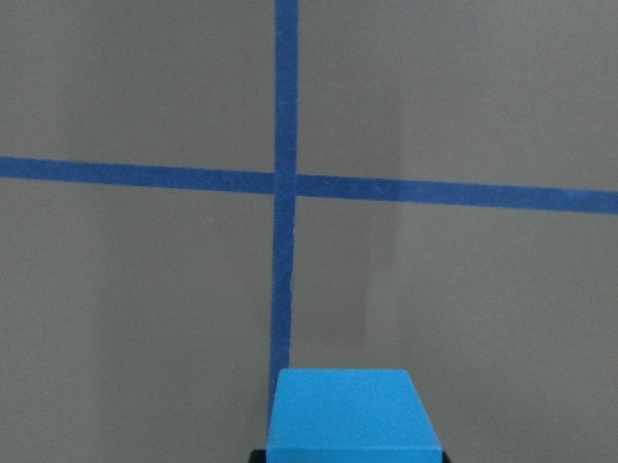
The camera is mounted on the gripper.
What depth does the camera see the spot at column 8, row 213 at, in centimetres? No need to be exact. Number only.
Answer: 22
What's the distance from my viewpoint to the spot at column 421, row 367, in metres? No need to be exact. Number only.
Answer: 0.21
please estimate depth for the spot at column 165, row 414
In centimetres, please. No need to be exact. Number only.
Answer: 23
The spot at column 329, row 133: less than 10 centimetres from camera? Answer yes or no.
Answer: no
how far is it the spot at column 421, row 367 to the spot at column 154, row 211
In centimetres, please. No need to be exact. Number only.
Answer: 15
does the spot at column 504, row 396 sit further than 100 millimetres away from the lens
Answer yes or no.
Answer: yes
